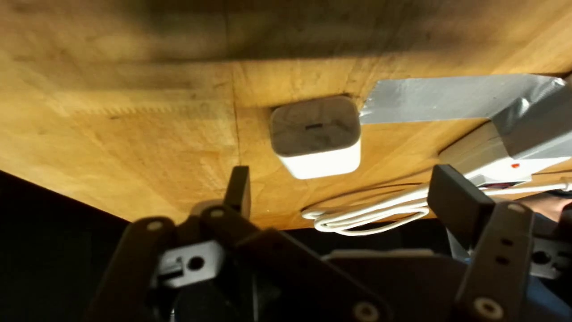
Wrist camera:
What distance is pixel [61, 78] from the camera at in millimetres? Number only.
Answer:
122
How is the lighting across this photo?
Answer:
It is uneven, with a warmly lit tabletop and very dark areas along the bottom.
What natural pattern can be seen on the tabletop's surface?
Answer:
Wood grain
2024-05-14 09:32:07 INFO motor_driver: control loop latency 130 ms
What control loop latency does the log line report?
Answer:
130 ms
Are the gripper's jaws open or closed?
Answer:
Open
